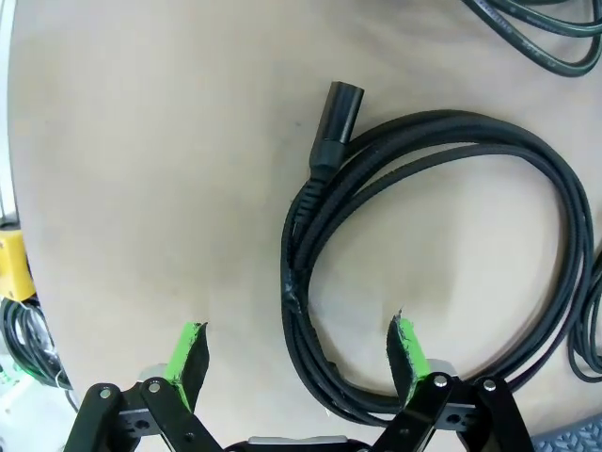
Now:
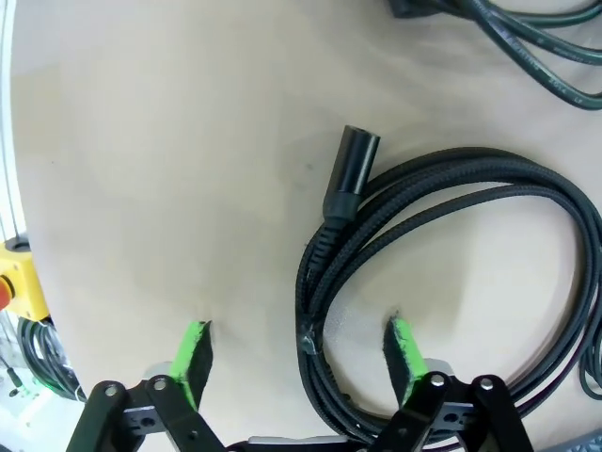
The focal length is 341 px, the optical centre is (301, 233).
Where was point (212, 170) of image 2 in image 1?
[203, 126]
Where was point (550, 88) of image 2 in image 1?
[524, 51]
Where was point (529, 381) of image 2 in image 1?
[517, 357]
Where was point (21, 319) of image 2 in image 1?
[4, 301]
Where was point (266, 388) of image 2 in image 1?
[249, 356]
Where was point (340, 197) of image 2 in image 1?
[327, 145]
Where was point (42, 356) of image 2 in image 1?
[24, 341]
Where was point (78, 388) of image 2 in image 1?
[59, 374]
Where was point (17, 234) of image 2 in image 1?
[3, 215]
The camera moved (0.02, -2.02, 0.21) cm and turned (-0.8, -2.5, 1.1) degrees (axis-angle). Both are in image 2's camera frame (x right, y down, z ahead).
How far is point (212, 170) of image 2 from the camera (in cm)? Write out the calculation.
In image 1: (203, 126)
Lens distortion: too large to triangulate
Depth by eye ≈ 13.2 cm
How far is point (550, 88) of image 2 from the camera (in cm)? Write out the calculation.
In image 1: (524, 51)
Lens distortion: too large to triangulate
Depth by eye ≈ 8.4 cm
